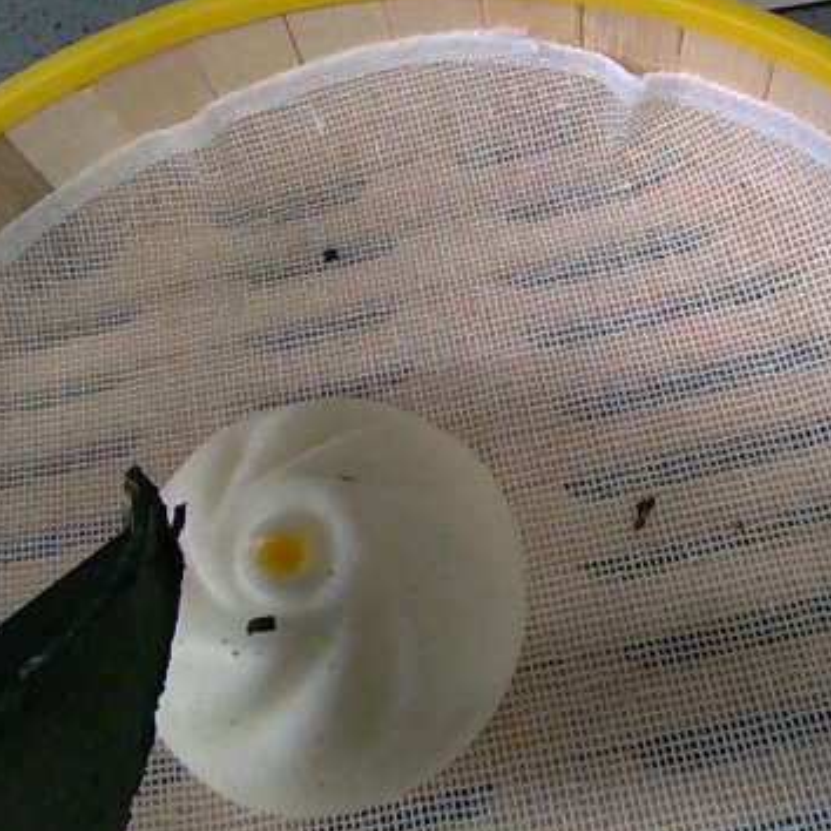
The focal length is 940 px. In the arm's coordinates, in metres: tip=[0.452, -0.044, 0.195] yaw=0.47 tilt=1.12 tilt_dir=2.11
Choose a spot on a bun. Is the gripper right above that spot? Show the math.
Bun: at (339, 604)
Going straight down, the gripper lands at: (569, 660)
Gap right in the picture ≈ -0.026 m
Gap up in the picture ≈ -0.001 m
Picture right, in the arm's axes = (cos(yaw), sin(yaw)) = (cos(0.47), sin(0.47)) = (0.892, 0.453)
Picture up, in the arm's axes = (-sin(yaw), cos(yaw)) = (-0.453, 0.892)
Move = gap right × picture right + gap up × picture up = -0.026 × (0.892, 0.453) + (-0.001) × (-0.453, 0.892) = (-0.023, -0.013) m
New position = tip + move = (0.452, -0.044) + (-0.023, -0.013) = (0.429, -0.057) m
Length of the move = √((-0.023)² + (-0.013)²) = 0.026 m
Lined up (within 0.02 m)? 0.026 ≥ 0.02, so no
